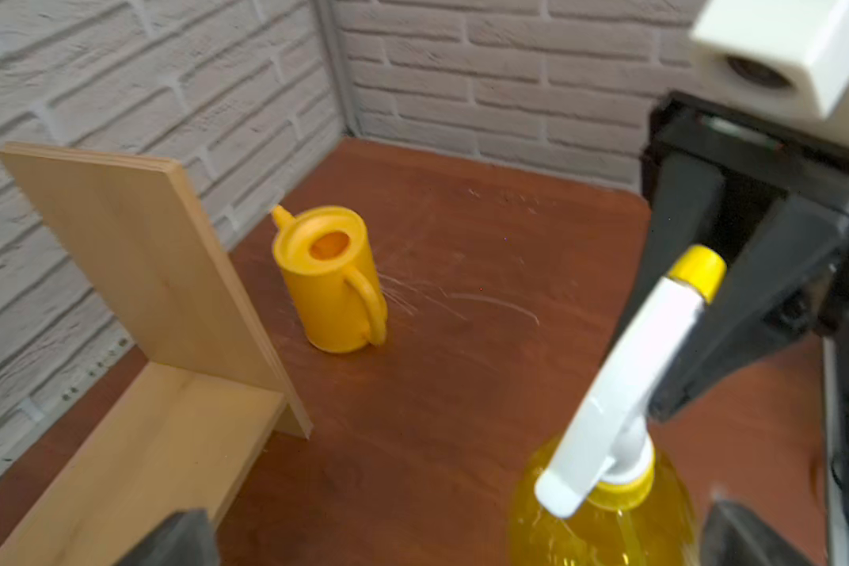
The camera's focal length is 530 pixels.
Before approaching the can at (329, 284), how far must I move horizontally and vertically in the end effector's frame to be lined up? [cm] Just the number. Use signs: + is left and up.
(12.8, -19.7)
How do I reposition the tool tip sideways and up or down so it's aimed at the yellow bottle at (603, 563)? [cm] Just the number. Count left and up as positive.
(-4.9, -9.4)
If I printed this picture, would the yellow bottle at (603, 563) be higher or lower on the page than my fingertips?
lower
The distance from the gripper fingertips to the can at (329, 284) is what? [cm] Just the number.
44.5
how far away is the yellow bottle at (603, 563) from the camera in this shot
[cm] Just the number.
18.5
